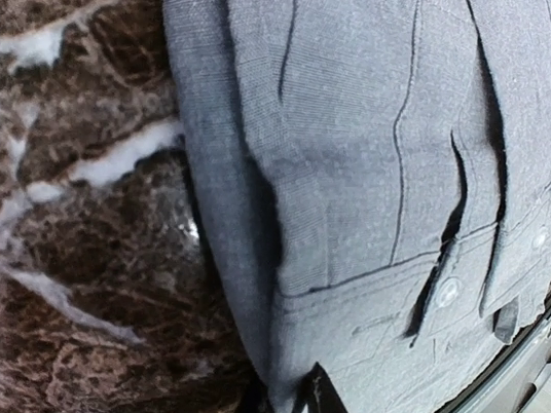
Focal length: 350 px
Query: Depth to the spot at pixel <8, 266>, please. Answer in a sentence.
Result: The camera is separated from the spot at pixel <8, 266> by 5.4 centimetres.
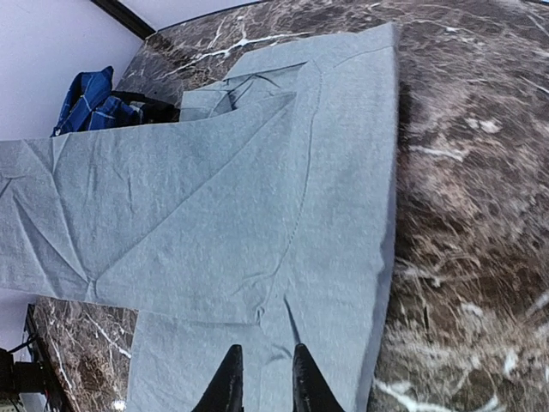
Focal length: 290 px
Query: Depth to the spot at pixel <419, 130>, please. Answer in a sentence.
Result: The camera is separated from the spot at pixel <419, 130> by 19.9 centimetres.
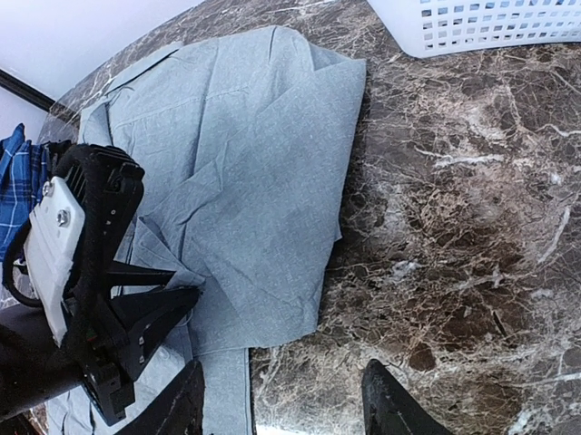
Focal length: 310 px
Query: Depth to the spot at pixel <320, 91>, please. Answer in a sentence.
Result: The camera is separated from the spot at pixel <320, 91> by 20.3 centimetres.
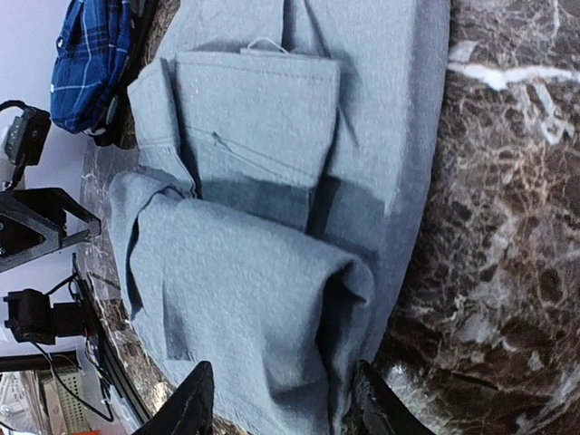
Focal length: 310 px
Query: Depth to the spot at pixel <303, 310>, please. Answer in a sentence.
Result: The camera is separated from the spot at pixel <303, 310> by 8.5 centimetres.
